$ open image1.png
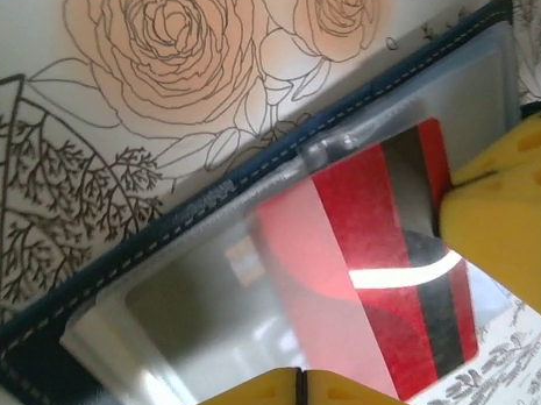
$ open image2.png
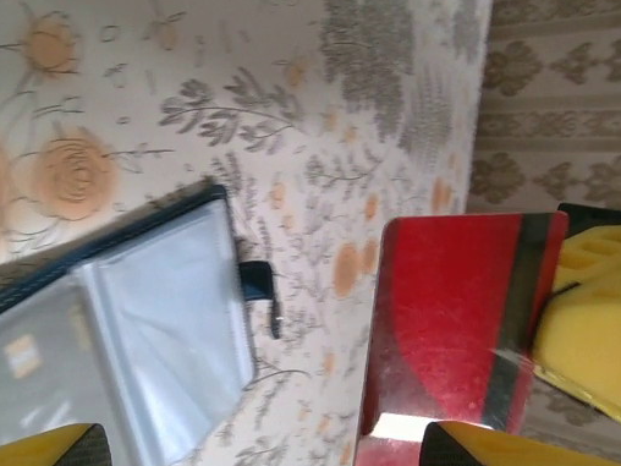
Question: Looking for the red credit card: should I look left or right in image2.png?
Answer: right

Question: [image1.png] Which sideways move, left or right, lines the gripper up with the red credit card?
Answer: right

